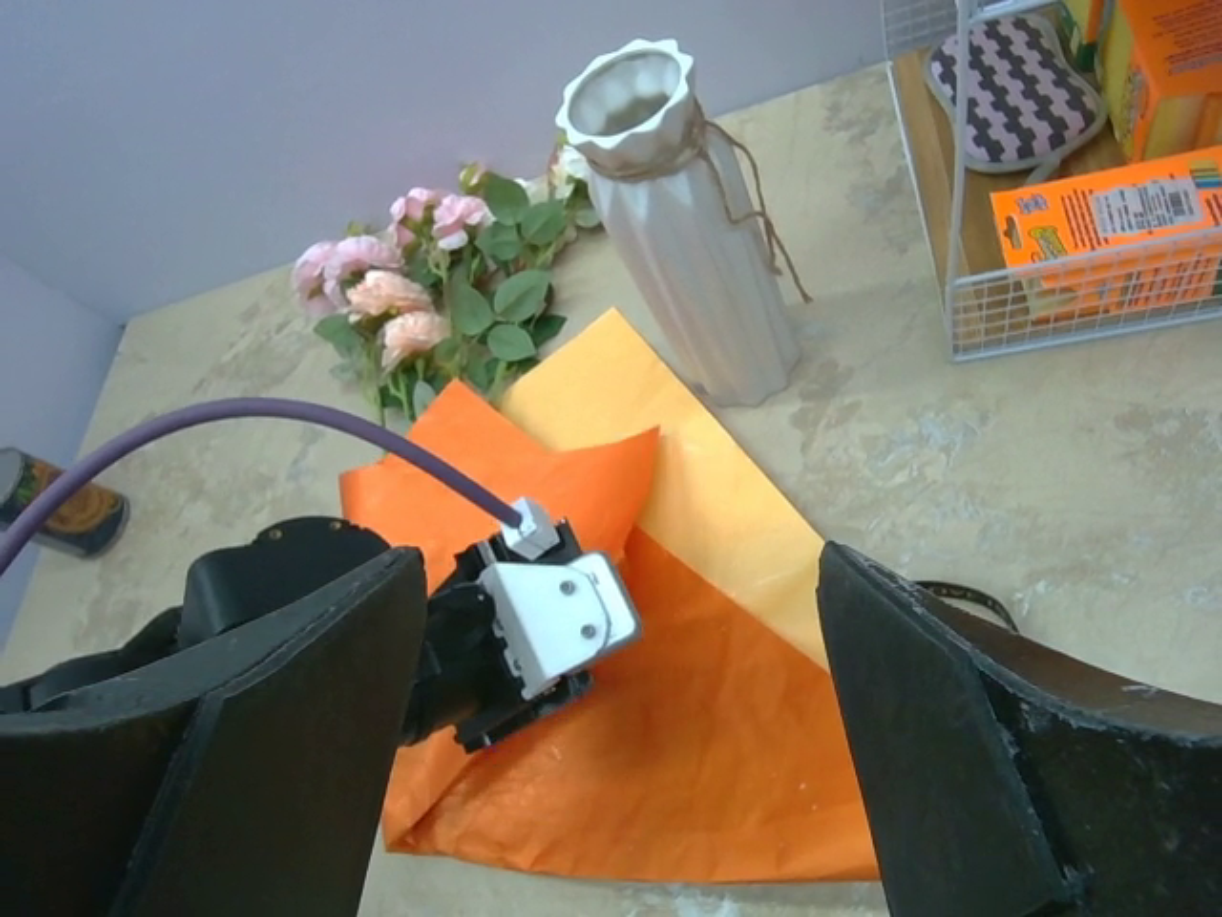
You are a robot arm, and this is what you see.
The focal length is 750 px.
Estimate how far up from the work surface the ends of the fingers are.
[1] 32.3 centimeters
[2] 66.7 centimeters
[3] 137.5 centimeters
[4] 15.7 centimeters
1
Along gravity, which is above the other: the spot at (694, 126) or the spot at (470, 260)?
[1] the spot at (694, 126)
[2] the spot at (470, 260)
1
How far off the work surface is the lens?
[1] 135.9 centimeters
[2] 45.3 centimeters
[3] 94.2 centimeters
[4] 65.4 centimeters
2
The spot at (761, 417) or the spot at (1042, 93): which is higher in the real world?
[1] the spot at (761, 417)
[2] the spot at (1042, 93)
2
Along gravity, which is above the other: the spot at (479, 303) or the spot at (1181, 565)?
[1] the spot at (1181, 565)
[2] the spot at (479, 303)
2
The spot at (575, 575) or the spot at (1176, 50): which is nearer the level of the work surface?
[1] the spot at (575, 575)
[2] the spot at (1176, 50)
2
